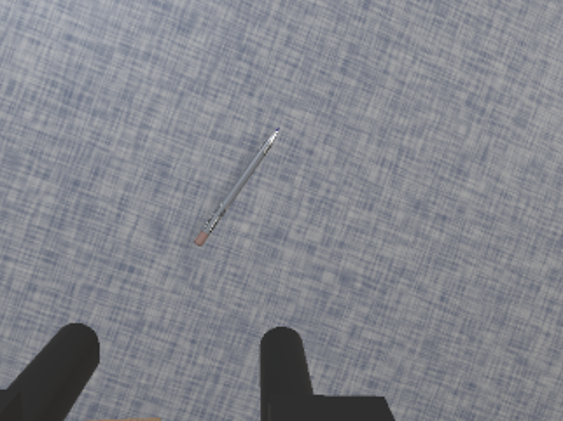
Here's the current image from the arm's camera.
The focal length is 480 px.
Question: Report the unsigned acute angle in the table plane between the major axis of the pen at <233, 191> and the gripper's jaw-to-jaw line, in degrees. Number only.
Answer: 56

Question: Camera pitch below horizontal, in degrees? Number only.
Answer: 80

